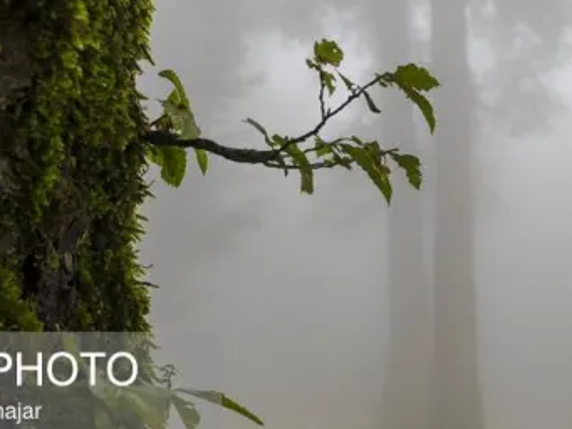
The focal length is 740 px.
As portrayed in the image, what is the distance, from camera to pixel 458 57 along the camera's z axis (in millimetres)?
11806

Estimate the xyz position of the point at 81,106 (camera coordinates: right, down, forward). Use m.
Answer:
(-0.21, -0.11, 0.81)

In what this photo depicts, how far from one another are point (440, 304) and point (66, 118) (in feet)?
34.6

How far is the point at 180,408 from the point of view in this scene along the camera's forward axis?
0.79 metres

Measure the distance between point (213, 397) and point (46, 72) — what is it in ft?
1.21

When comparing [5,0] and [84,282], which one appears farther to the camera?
[84,282]

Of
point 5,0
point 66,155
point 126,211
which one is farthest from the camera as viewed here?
point 126,211

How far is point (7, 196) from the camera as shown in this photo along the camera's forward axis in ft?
2.41

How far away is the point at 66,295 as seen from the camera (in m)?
0.86

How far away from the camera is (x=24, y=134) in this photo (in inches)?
28.7

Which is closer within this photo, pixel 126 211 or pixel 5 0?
pixel 5 0

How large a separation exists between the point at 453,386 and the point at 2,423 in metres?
10.6

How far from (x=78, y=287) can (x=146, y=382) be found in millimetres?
135

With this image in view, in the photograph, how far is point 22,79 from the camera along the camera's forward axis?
681 millimetres

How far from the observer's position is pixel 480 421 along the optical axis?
35.5 feet

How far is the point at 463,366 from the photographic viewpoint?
424 inches

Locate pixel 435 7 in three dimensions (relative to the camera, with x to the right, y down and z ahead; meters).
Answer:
(2.55, -3.55, 12.27)

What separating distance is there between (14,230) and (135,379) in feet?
0.77

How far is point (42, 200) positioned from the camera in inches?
29.8

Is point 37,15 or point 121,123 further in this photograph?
point 121,123

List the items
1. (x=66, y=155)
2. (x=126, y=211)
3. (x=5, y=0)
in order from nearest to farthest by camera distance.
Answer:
1. (x=5, y=0)
2. (x=66, y=155)
3. (x=126, y=211)

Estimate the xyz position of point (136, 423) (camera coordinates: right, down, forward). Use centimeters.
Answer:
(-14, 20, 77)

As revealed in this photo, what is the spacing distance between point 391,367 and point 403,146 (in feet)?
12.4
